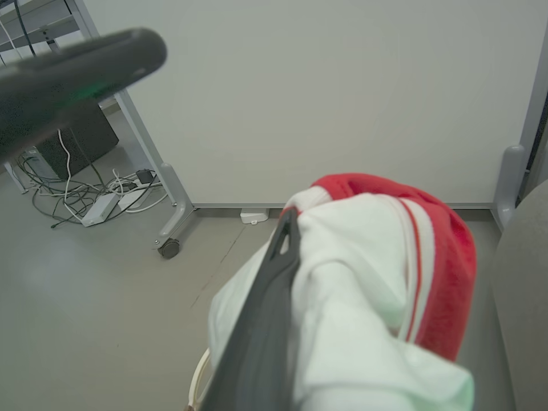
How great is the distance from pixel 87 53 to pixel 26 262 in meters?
1.386

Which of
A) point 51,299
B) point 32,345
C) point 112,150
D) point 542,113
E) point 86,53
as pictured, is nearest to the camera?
point 86,53

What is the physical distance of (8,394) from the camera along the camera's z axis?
66.8cm

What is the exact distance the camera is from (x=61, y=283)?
96.1 cm

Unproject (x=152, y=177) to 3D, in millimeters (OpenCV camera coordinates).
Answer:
(-578, -133, 1396)

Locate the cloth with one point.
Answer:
(375, 274)

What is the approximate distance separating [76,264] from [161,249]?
377 mm

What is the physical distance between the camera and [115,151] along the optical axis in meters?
2.046

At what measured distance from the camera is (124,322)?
76.4 centimetres

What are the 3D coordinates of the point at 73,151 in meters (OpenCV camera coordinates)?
(-1.220, -0.330, 1.797)

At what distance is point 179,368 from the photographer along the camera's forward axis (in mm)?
620

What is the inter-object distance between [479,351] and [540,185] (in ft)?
1.074

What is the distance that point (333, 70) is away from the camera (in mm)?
587

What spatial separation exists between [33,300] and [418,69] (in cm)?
126.4

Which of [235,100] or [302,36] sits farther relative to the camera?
[235,100]

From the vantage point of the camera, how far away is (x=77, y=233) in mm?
1208

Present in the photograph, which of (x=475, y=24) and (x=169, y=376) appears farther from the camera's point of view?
(x=169, y=376)

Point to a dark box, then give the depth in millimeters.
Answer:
(87, 133), 1947 millimeters

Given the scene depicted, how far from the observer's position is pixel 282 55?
603 mm
